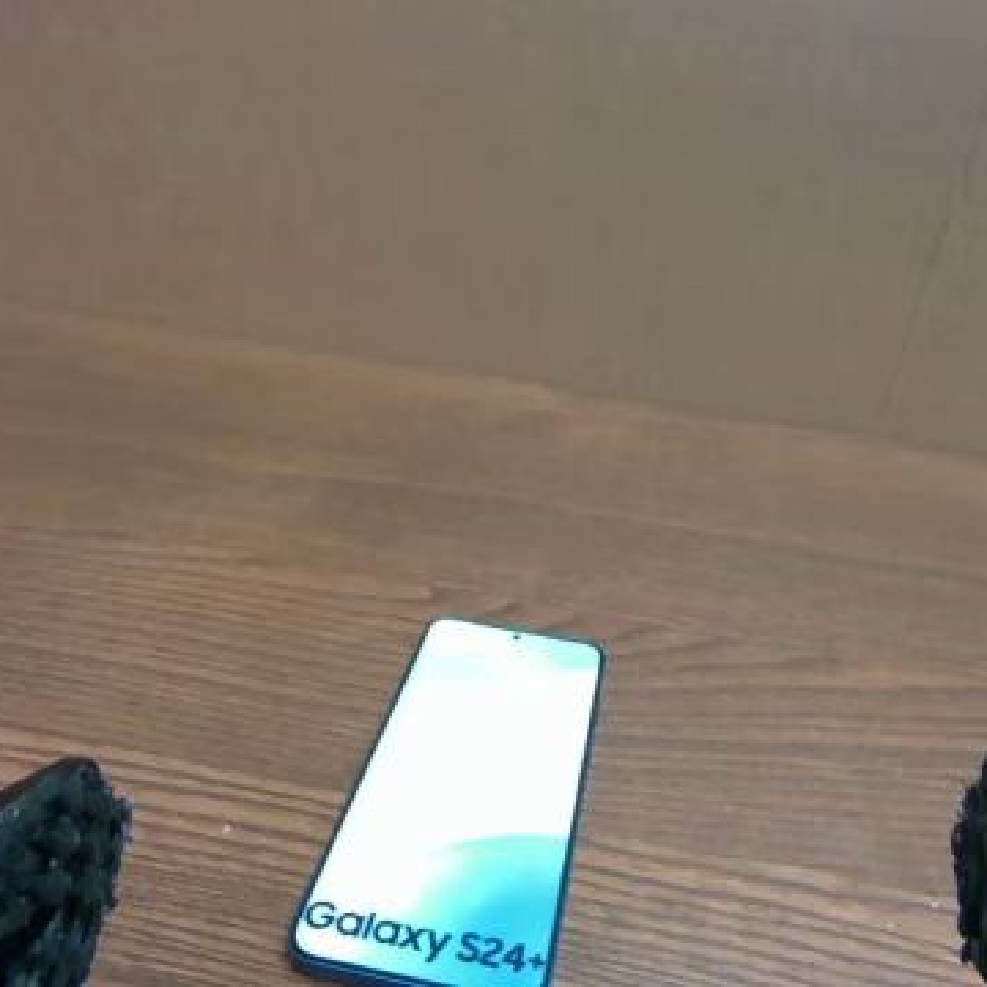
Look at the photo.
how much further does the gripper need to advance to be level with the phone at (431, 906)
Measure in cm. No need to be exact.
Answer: The phone at (431, 906) lies ahead of the gripper tips, along the gripper axis, by 11 centimetres.
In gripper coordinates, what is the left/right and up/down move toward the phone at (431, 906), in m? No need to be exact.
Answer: Aligning the claw with the phone at (431, 906) in the gripper's own frame takes 0.04 metres to the left and 0.15 metres down.
